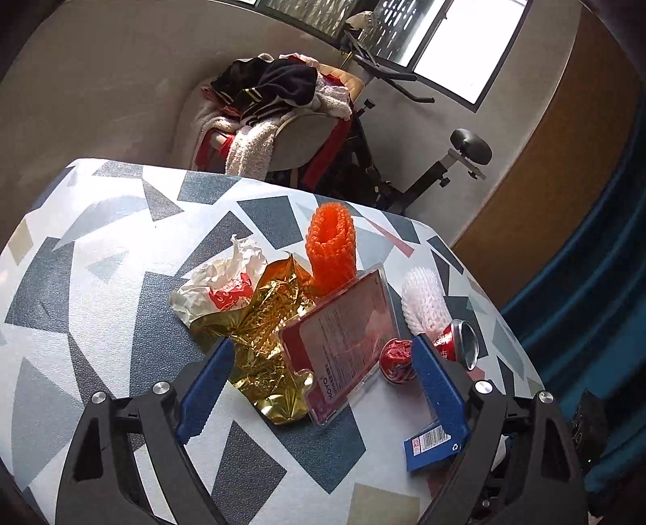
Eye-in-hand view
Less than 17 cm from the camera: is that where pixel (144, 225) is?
no
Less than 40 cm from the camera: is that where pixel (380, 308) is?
yes
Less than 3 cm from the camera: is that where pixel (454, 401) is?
no
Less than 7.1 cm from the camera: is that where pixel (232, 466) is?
no
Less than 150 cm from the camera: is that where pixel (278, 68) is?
yes
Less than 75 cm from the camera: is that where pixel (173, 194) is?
yes
